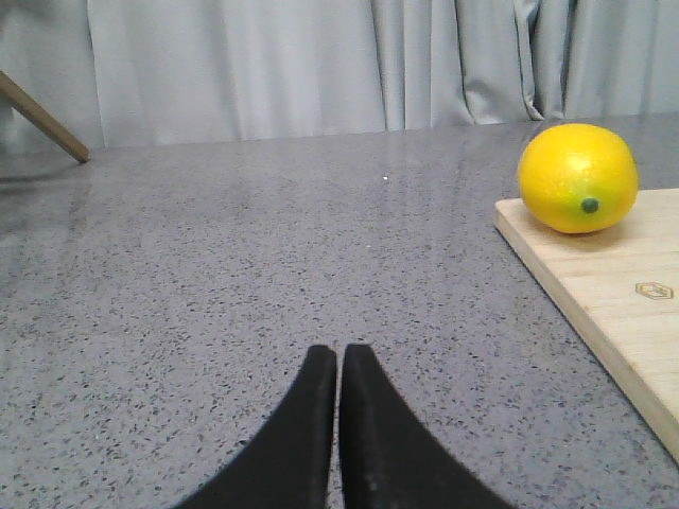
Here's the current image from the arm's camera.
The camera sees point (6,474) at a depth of 20.7 cm.
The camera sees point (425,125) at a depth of 70.1 cm.
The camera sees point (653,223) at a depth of 33.6 cm.
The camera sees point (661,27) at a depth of 67.7 cm.
